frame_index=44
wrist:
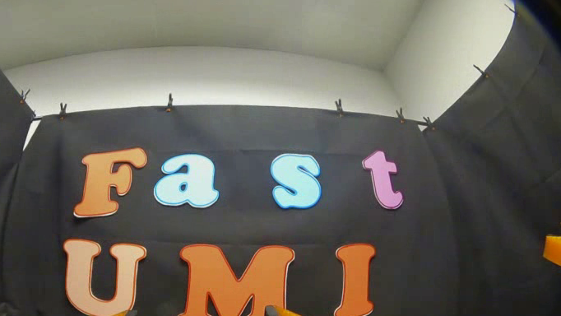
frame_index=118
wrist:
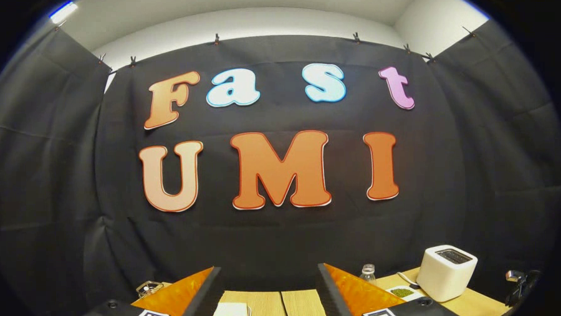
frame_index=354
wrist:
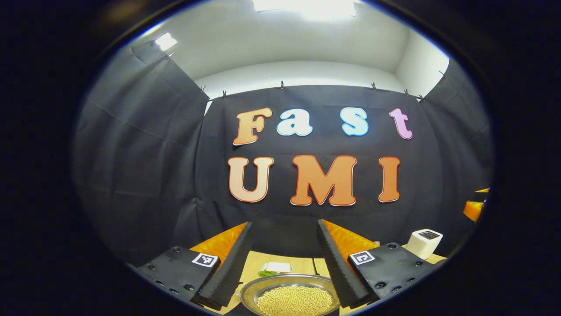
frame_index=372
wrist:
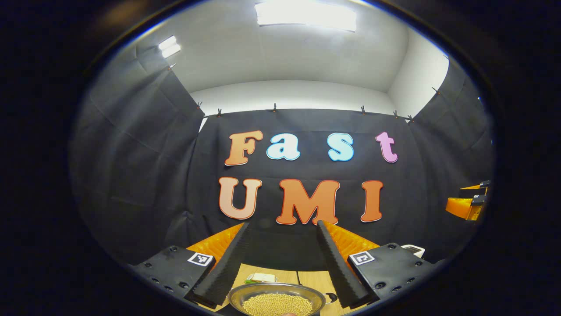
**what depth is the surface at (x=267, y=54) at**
1797 millimetres

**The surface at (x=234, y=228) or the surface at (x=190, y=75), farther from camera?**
the surface at (x=190, y=75)

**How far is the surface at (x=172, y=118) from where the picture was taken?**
694 millimetres

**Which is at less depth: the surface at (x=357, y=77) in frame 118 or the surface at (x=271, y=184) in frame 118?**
the surface at (x=271, y=184) in frame 118

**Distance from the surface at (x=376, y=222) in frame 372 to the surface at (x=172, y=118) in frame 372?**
1474 millimetres

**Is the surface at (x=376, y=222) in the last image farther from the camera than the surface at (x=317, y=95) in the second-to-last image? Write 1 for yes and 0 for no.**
0

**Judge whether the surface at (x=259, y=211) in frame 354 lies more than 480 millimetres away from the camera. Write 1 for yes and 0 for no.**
1

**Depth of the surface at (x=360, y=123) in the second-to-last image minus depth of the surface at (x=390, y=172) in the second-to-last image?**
125 millimetres

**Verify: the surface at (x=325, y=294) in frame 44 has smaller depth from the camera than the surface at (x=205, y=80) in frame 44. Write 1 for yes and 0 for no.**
1

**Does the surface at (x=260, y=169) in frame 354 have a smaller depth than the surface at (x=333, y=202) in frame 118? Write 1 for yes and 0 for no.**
0

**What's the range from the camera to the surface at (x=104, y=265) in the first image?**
572 millimetres

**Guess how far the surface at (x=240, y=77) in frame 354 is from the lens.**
2064 millimetres

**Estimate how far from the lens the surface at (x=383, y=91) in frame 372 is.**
2032 millimetres

